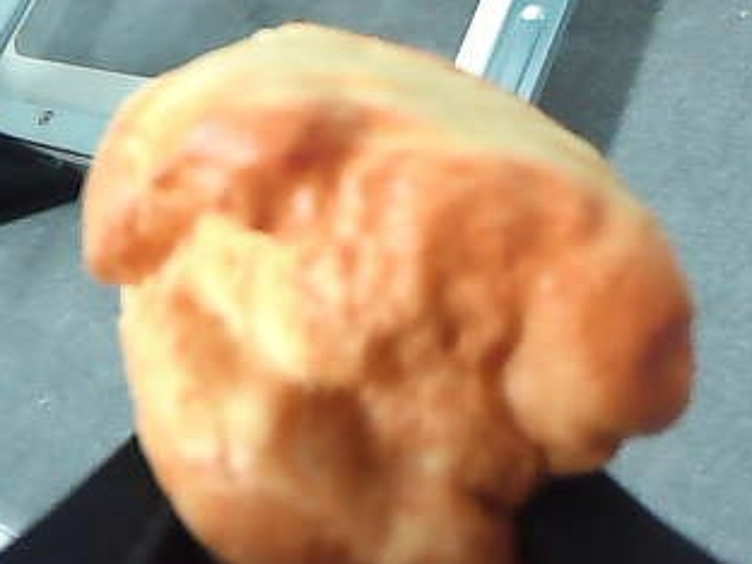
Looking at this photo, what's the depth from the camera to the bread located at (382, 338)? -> Around 0.077 meters.
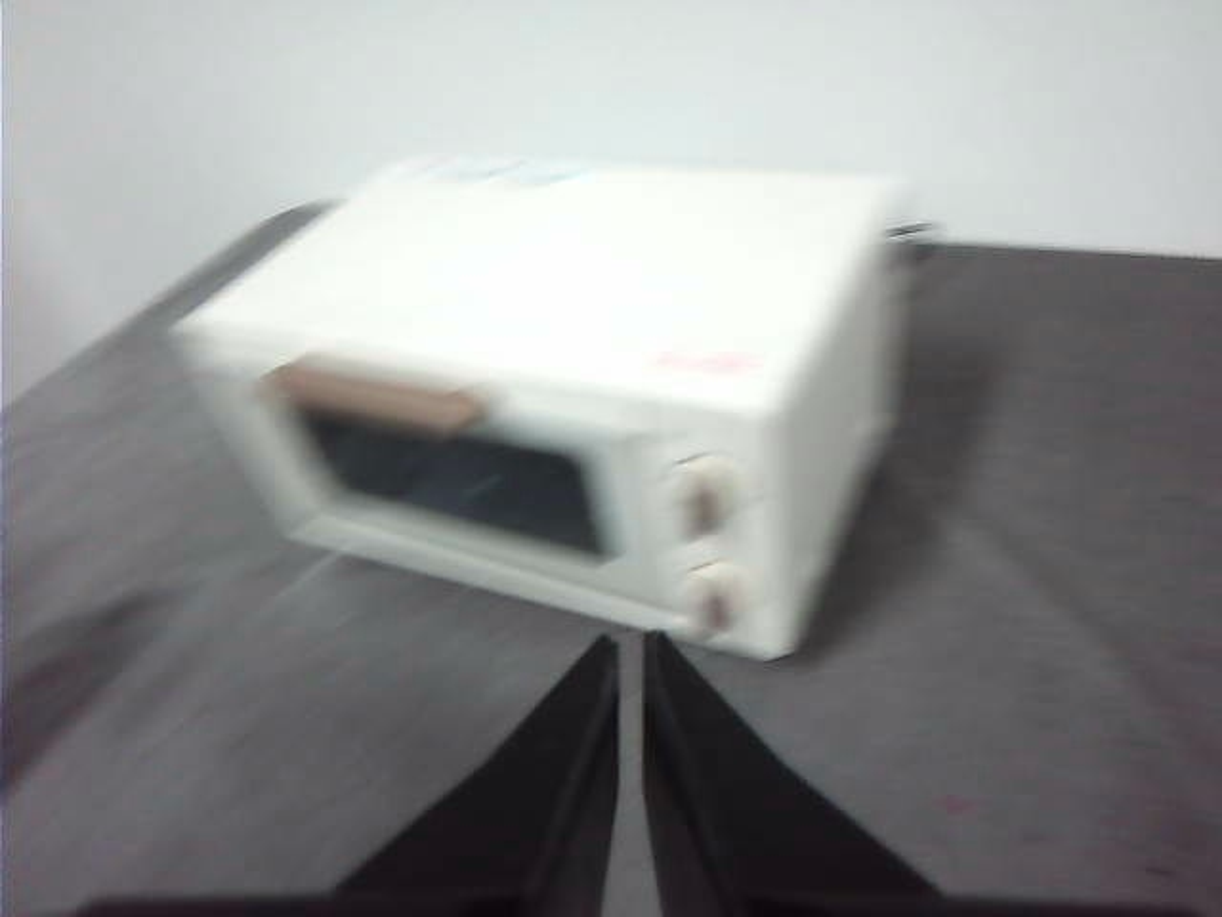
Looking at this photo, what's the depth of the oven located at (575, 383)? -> Around 0.400 meters.
